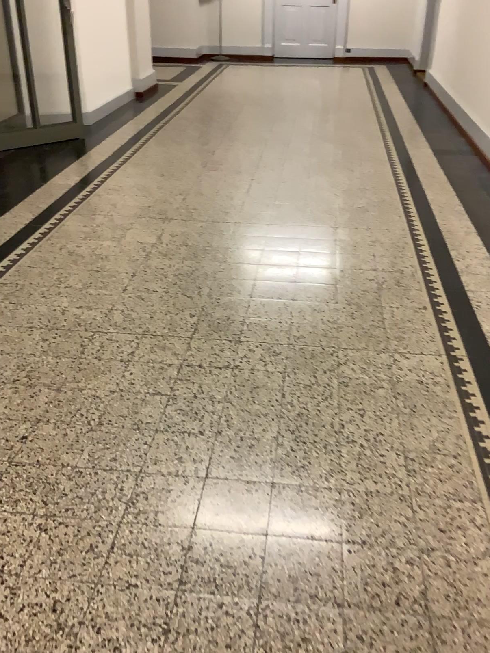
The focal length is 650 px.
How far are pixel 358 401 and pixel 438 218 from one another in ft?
6.62

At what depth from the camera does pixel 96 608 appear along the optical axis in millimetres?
1546

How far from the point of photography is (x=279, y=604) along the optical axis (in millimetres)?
1558

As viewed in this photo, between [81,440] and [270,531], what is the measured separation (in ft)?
2.33

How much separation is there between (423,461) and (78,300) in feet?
5.61

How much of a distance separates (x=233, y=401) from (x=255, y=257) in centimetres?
126

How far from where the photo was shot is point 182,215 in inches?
156

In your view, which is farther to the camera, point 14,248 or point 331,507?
point 14,248

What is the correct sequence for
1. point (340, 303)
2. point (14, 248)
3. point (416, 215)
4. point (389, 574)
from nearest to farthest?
point (389, 574) < point (340, 303) < point (14, 248) < point (416, 215)

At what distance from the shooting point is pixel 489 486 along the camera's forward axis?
1910 mm

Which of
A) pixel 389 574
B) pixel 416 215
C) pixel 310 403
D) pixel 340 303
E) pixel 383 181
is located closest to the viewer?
pixel 389 574

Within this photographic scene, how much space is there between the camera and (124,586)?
5.26ft

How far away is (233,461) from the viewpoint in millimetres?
2013

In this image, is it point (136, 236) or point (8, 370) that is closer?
point (8, 370)

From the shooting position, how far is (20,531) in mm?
1752

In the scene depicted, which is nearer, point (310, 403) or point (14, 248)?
point (310, 403)

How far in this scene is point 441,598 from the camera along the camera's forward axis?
1577mm

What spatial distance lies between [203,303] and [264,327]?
1.14ft

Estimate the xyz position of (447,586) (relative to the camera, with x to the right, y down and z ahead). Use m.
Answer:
(0.50, 0.64, 1.61)

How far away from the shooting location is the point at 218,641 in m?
1.48

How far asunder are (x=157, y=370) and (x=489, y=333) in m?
1.36

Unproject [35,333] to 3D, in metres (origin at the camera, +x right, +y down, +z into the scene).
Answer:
(-0.87, 0.03, 2.70)

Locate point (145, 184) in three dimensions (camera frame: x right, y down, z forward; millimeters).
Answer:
(-689, -985, 4492)
